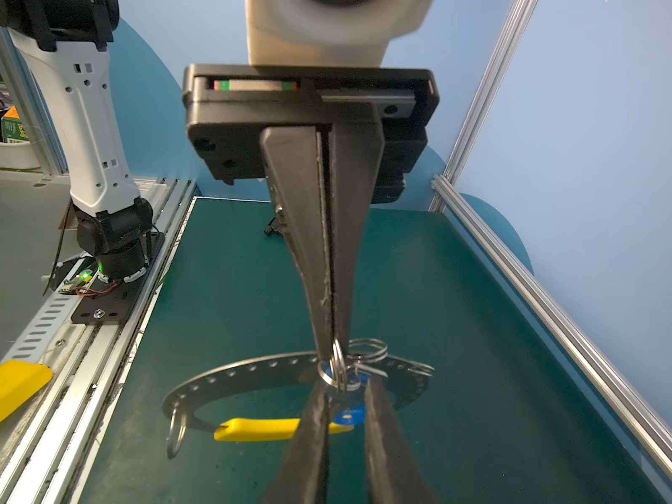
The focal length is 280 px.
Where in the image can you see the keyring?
(242,371)

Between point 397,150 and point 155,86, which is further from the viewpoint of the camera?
point 155,86

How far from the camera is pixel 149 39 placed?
55.3cm

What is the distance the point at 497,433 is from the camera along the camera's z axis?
42.8cm

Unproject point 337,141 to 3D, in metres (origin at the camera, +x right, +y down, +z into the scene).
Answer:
(0.000, -0.036, 0.096)

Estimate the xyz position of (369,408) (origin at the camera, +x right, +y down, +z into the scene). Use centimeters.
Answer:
(1.0, 4.0, 8.2)

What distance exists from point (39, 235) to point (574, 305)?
998mm

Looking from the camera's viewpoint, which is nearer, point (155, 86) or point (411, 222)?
point (155, 86)

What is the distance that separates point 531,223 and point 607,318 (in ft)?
0.697

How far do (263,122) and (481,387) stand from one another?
20.77 inches

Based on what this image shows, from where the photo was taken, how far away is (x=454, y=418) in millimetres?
432

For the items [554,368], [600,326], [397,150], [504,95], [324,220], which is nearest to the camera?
[324,220]

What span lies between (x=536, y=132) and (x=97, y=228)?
822 mm

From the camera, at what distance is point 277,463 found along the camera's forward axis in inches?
14.06

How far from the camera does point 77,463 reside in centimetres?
32.9

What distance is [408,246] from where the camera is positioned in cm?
72.7

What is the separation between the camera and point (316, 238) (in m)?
0.097

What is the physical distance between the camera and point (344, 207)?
0.321ft
